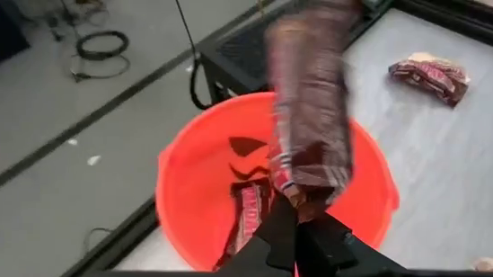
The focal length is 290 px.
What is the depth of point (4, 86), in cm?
159.5
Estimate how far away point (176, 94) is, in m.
1.55
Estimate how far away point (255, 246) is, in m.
0.07
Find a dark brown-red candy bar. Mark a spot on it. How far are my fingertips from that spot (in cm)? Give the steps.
Where the fingertips would meet: pixel (292, 216), depth ≈ 11.0 cm
Dark brown-red candy bar: pixel (426, 71), depth ≈ 37.8 cm
Forward = object depth - fingertip depth = 37.8 - 11.0 = 26.8 cm
Right of the fingertips ≈ 20.0 cm
Down from the fingertips ≈ -14.1 cm
Distance = √(forward² + right² + down²) = √(26.8² + 20.0² + (-14.1)²) = 36.3 cm
